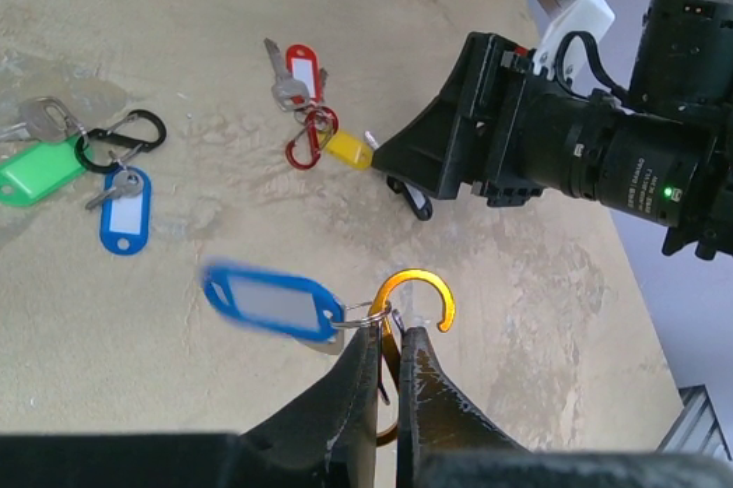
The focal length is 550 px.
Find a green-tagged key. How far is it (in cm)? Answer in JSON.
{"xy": [32, 174], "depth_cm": 25.6}
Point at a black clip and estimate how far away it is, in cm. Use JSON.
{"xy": [98, 134], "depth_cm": 27.8}
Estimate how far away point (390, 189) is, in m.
0.415
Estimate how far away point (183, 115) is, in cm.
31.8
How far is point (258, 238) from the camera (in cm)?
33.1
